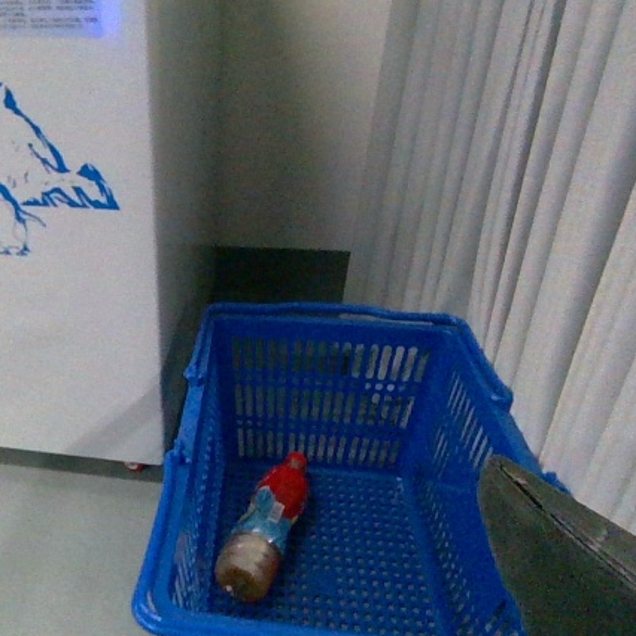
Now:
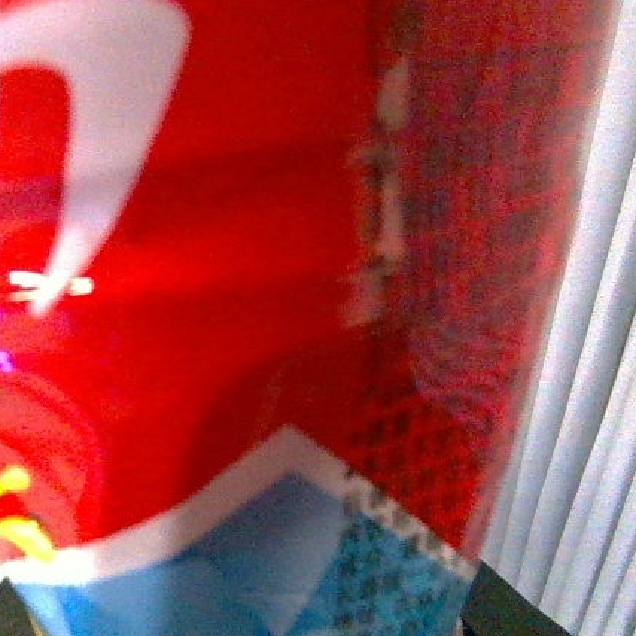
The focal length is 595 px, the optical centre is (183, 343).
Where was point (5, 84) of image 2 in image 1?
out of view
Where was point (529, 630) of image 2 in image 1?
on the gripper
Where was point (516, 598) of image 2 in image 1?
on the gripper
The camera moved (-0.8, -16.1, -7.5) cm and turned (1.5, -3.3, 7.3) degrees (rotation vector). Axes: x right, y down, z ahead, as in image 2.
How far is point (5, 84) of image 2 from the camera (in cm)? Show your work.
Same point in image 1: out of view, so can't triangulate
Depth ≈ 4.7 cm
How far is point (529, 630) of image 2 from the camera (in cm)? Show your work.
Same point in image 1: it moves with the camera, so can't triangulate
Depth ≈ 6.6 cm
